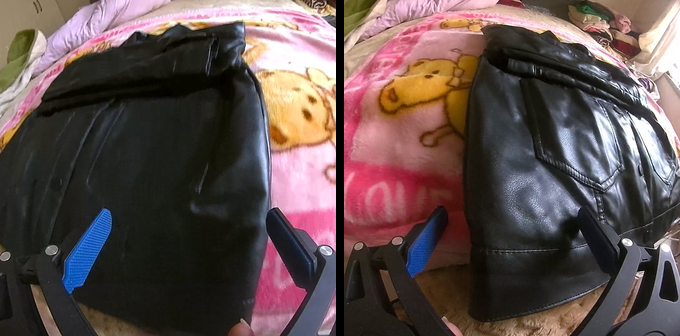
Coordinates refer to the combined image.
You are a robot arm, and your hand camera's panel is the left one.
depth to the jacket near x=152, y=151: 0.190 meters
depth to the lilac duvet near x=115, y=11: 0.766 meters
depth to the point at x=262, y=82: 0.208 meters
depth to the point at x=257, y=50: 0.276 meters
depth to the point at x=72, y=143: 0.233 meters
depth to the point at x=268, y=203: 0.122 meters
